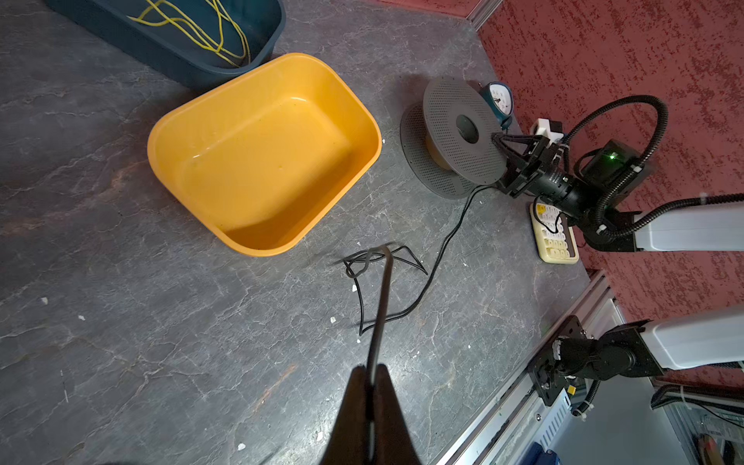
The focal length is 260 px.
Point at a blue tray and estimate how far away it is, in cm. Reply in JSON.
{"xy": [161, 47], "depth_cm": 26.3}
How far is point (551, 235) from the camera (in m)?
0.578
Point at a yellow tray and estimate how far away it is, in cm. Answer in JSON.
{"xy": [259, 154], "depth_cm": 34.0}
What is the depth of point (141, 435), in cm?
22.9
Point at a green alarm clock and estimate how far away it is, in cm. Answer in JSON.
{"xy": [497, 92], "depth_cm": 56.5}
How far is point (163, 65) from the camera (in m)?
0.291
